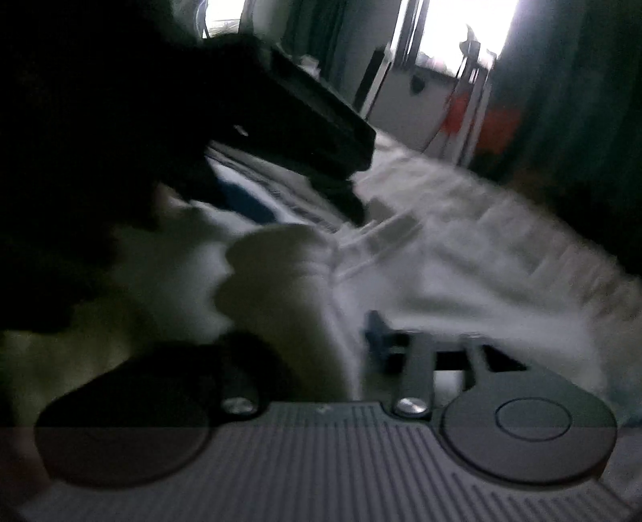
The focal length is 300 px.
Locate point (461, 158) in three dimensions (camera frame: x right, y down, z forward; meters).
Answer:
(0.542, -0.390, 1.076)

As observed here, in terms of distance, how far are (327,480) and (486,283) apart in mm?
267

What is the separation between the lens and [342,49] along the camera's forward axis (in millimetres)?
1617

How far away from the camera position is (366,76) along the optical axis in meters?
0.91

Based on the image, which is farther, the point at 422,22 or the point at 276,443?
the point at 422,22

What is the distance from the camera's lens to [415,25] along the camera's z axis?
1.41 meters

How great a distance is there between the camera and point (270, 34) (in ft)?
5.30

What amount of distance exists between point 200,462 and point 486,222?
0.47 meters

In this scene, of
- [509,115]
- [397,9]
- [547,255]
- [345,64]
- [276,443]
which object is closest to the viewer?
[276,443]

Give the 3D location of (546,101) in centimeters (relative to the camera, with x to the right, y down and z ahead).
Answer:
(105.9, -74.2, 100.0)

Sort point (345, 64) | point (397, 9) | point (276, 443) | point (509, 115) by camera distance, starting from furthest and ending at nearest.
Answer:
point (345, 64)
point (397, 9)
point (509, 115)
point (276, 443)

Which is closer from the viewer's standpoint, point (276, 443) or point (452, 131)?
point (276, 443)

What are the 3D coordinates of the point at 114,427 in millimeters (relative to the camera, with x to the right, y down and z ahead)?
(-43, 35, 41)

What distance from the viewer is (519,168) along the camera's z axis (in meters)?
1.16

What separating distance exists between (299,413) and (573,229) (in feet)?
4.12

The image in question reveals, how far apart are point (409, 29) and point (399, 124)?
0.69m

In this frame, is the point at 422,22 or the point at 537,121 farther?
the point at 422,22

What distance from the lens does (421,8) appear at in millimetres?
1329

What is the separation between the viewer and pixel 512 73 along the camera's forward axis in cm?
103.5

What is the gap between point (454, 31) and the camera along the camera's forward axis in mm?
1309

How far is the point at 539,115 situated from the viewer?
1055 millimetres

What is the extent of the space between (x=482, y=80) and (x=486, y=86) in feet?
0.58

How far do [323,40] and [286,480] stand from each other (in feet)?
7.08
